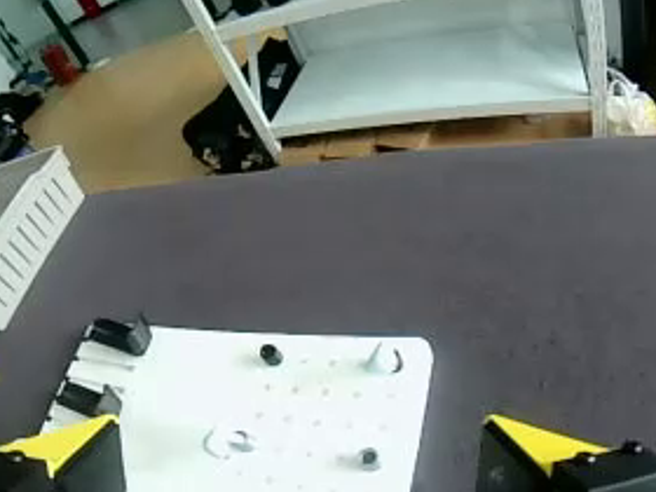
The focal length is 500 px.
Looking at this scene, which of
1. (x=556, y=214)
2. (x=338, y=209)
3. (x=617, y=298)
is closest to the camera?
(x=617, y=298)

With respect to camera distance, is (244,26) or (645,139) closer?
(645,139)

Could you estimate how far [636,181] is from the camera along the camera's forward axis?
0.313m

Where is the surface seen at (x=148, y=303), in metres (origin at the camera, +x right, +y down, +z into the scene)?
(-0.155, 0.050, 0.410)

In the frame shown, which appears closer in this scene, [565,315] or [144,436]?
[565,315]

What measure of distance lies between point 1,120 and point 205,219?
2673mm

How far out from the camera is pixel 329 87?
1.768m

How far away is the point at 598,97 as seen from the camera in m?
1.226

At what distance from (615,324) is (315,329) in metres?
0.194

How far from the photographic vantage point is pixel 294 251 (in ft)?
1.277

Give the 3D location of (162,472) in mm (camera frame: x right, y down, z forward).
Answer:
(-107, 148, 287)

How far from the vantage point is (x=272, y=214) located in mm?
428

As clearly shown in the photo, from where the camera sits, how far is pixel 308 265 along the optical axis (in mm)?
373

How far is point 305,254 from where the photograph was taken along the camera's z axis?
1.256ft

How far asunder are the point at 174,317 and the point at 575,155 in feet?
1.135

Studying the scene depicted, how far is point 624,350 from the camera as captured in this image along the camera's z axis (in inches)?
9.53

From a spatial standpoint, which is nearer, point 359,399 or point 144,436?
point 359,399

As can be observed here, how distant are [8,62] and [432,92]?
15.004ft

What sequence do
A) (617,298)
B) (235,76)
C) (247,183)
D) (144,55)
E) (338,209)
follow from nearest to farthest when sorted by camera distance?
(617,298), (338,209), (247,183), (235,76), (144,55)

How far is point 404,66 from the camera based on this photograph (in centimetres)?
169.1

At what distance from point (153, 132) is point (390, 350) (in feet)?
8.038

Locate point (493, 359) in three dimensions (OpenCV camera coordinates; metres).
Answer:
(0.096, 0.065, 0.271)

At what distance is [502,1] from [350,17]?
1.949 feet
